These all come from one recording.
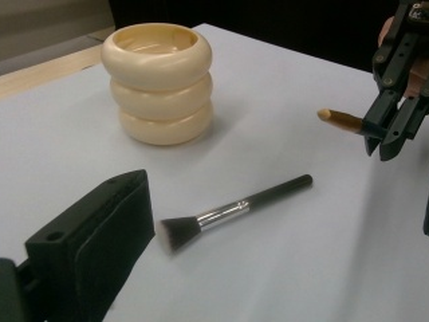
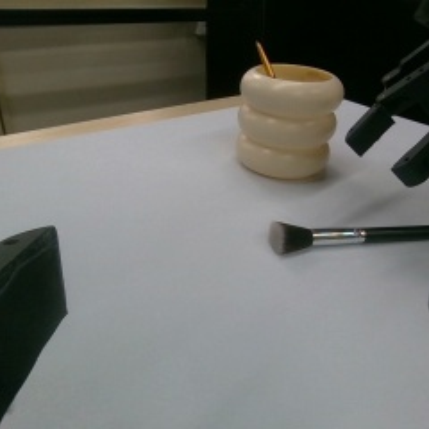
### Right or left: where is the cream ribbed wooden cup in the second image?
Right

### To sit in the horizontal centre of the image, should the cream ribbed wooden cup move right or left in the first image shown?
Right

